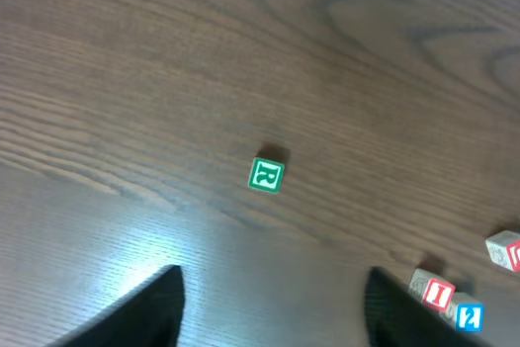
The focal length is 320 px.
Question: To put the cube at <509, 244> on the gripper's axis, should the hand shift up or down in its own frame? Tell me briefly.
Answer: Move down.

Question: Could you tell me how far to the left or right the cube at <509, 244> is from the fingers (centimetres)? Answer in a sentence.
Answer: The side-to-side move that centers the gripper on the cube at <509, 244> is 25.6 centimetres right.

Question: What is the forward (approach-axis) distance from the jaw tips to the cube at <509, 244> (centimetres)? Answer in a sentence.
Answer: For the fingertips to be even with the cube at <509, 244>, the arm must advance 20.0 centimetres.

